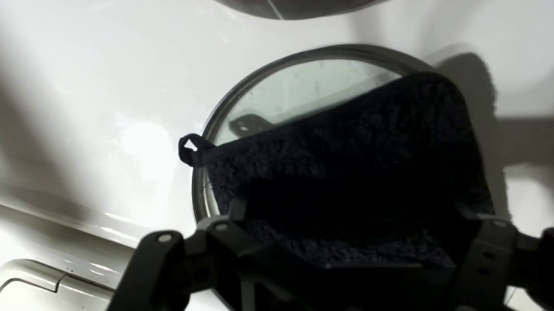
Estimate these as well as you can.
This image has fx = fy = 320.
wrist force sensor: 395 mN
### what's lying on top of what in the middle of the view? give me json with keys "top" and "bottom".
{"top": "dark pot holder", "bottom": "round glass lid"}

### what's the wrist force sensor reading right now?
the wrist force sensor reads 395 mN.

### Measure pixel (429, 118) to the black pot holder at (389, 125), straight line. Reply in plain English.
Looks like 1.9 centimetres.

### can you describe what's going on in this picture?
a dark, fuzzy pot holder with a small hanging loop is lying over a round glass lid on a shiny white surface. black gripper fingers reach in from the bottom, and part of another dark rounded object shows at the top edge.

### Compare the depth of the black pot holder at (389, 125) and pixel (497, 209); which is closer to the camera? Reply in plain English.
The black pot holder at (389, 125) is in front.

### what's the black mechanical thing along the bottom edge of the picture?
it's the robot's gripper.

